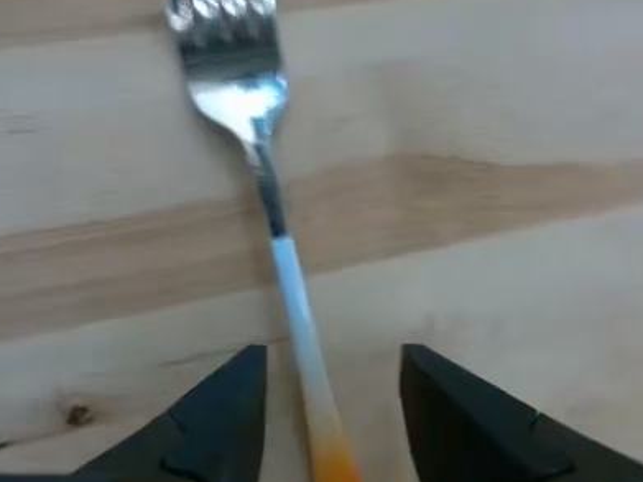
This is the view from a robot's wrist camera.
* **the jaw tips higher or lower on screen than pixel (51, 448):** higher
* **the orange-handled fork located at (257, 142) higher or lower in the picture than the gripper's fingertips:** higher
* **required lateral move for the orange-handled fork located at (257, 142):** left
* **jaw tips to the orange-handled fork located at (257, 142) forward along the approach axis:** 1.9 cm
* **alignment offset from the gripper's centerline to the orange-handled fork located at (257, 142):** 1.8 cm left / 4.4 cm up
